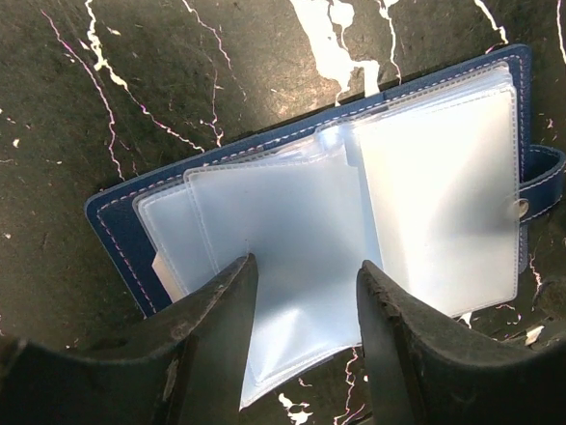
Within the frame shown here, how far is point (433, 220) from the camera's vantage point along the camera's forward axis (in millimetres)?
158

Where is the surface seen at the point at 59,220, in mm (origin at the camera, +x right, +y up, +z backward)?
(-68, -3, -132)

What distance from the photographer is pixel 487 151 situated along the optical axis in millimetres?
150

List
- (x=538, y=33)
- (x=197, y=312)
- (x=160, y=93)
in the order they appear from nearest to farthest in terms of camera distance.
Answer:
(x=197, y=312)
(x=160, y=93)
(x=538, y=33)

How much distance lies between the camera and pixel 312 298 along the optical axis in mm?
164

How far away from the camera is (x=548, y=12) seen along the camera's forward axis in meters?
0.14

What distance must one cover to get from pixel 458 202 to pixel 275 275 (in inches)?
2.97

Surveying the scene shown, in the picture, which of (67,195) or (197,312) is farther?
(67,195)

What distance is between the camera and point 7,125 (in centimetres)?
11.7

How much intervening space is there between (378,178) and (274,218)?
0.04 metres

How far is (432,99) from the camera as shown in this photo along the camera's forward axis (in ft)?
0.46

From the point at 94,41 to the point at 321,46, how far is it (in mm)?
64

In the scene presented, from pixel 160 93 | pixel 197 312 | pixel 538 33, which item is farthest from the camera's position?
pixel 538 33

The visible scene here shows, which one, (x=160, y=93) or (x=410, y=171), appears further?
(x=410, y=171)

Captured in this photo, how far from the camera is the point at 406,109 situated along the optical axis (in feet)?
0.46

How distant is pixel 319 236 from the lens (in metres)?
0.15

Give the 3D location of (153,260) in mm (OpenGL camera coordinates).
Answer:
(-43, -16, -143)

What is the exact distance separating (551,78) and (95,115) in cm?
16.2

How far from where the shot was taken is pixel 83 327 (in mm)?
150

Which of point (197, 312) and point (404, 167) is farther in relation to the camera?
point (404, 167)

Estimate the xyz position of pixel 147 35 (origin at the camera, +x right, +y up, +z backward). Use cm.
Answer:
(-3.7, 4.8, -11.6)

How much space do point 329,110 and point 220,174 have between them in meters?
0.04

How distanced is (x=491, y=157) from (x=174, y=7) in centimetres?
11.9
